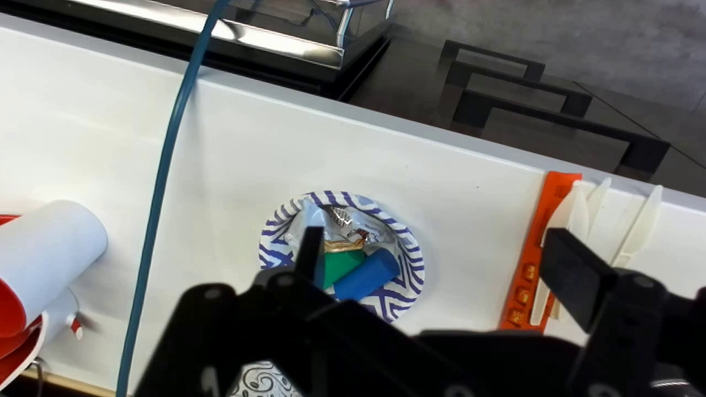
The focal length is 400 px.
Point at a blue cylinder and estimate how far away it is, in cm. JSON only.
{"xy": [378, 269], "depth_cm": 36.4}
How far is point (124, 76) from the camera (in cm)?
35.0
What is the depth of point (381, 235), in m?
0.348
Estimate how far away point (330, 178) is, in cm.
35.9
